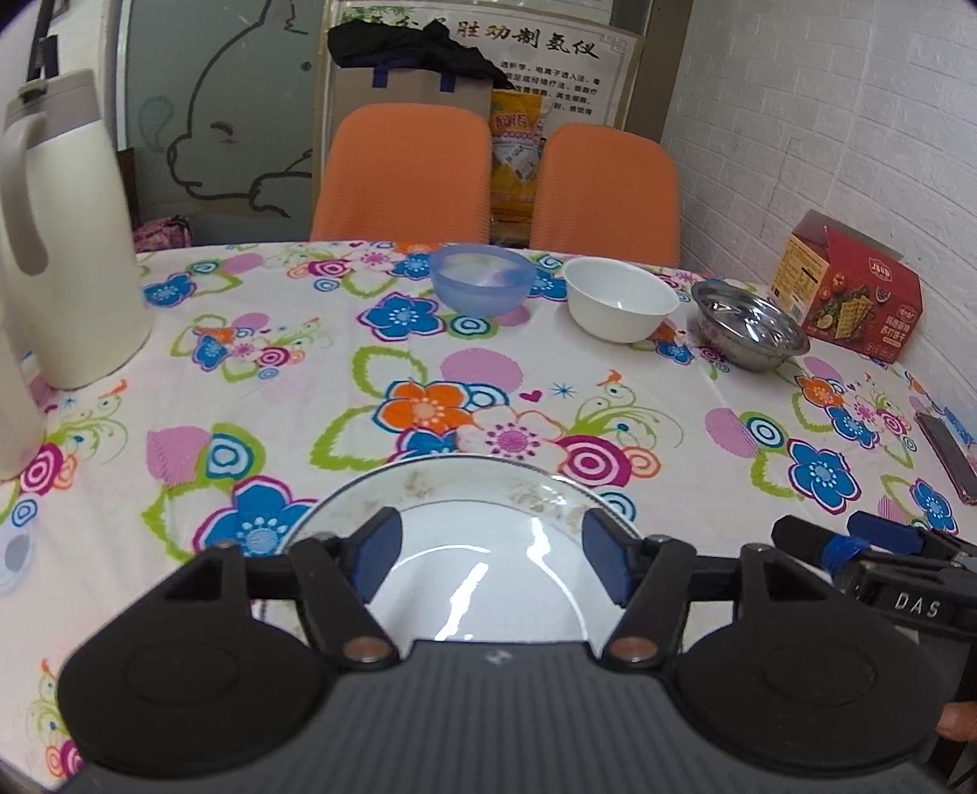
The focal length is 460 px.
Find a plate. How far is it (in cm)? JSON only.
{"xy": [443, 593], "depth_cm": 19.2}
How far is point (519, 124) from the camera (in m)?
1.14
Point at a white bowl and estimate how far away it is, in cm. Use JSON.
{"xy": [626, 313], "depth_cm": 37.0}
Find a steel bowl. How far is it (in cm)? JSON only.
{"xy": [737, 309], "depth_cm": 46.2}
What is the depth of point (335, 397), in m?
0.30
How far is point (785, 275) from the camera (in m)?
0.57
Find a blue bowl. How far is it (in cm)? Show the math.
Position in the image: (473, 291)
Edges: (431, 278), (532, 284)
Size in pixels = √((532 − 431)² + (284 − 278)²) = 101 px
Real size ≈ 8.8 cm
Distance from the camera = focal length × real size / size in pixels = 460 × 8.8 / 101 = 40.1 cm
